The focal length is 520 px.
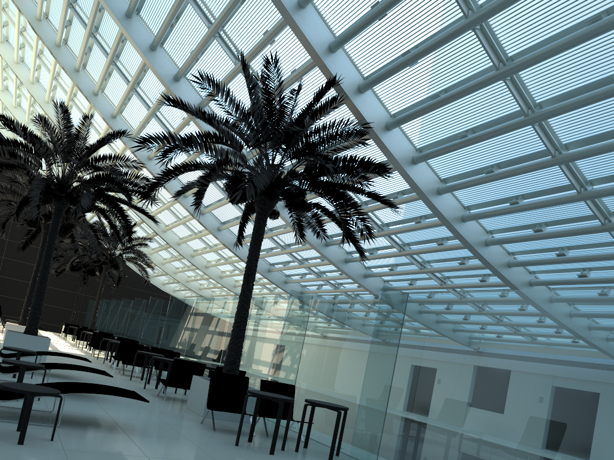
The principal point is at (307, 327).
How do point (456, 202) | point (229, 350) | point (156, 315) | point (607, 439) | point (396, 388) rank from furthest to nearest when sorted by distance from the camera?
point (156, 315) → point (456, 202) → point (229, 350) → point (396, 388) → point (607, 439)

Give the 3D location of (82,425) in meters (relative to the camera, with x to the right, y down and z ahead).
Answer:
(-2.79, 1.22, 6.50)

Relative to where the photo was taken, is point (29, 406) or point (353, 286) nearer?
point (29, 406)

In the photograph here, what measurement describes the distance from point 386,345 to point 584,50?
210 inches

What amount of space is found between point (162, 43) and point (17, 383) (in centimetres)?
1263

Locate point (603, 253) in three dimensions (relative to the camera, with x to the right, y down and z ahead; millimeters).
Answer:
(6266, -1568, 11047)

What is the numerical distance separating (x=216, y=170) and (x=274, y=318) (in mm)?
3570

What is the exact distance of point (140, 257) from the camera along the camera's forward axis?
87.1 feet

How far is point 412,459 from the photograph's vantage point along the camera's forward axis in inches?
279

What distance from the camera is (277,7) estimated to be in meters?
9.92

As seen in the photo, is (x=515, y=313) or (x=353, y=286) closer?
(x=515, y=313)

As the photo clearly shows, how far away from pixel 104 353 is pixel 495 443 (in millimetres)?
18643

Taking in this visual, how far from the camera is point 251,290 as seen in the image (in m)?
10.2

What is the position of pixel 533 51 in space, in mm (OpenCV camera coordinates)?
(3596, -4380, 8306)

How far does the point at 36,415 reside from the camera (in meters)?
6.52

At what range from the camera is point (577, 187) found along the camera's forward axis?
31.7 ft

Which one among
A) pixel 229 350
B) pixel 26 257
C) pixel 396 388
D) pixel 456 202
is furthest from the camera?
pixel 26 257

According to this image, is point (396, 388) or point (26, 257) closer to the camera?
point (396, 388)

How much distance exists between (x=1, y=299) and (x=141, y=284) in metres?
9.04

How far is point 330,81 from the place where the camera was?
9.63m

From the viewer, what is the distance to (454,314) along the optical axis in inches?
275

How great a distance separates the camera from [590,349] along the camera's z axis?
17.4 ft

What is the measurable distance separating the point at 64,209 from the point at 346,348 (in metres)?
9.19
